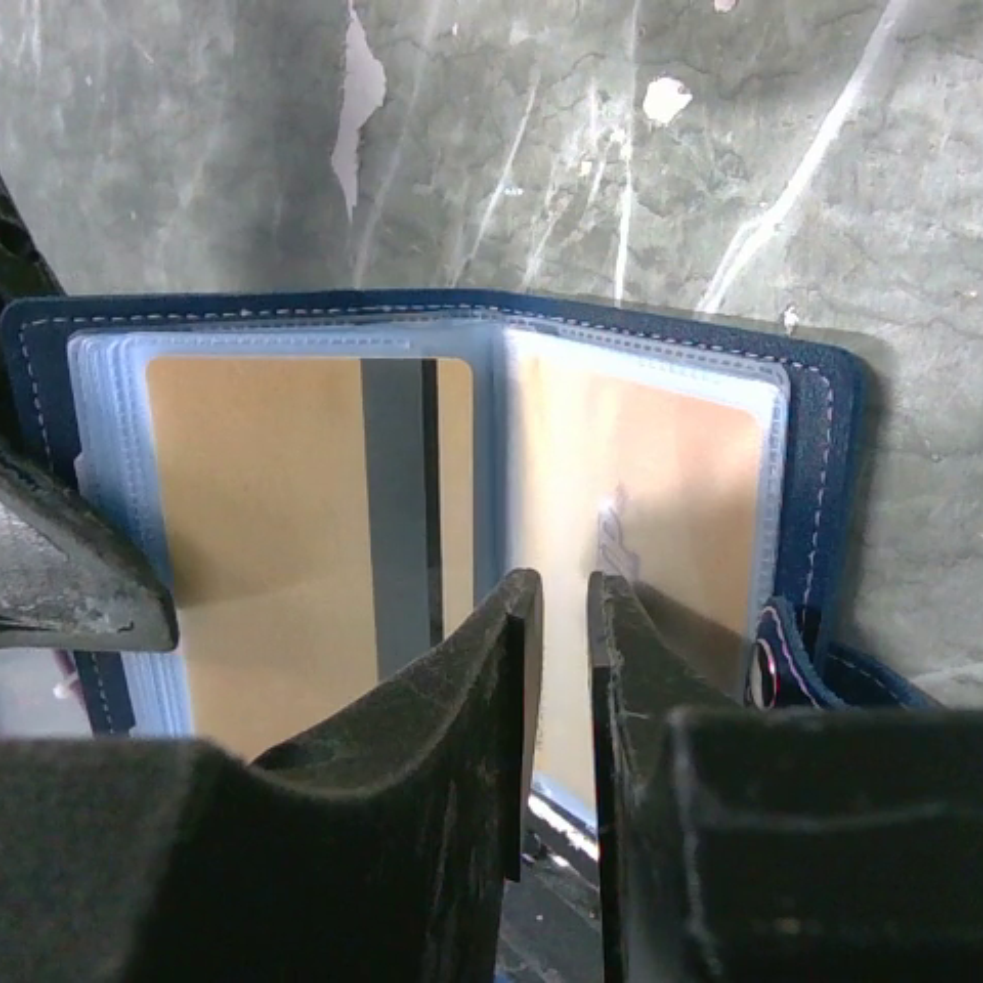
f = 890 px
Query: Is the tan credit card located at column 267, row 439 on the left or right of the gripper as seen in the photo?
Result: Left.
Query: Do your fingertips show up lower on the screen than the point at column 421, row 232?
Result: Yes.
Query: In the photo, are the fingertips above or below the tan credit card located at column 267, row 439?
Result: Below.
